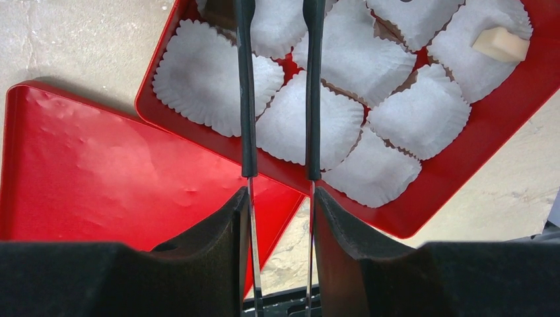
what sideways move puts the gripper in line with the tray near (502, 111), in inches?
7.1 inches to the right.

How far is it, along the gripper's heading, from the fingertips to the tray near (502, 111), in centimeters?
9.7 centimeters.

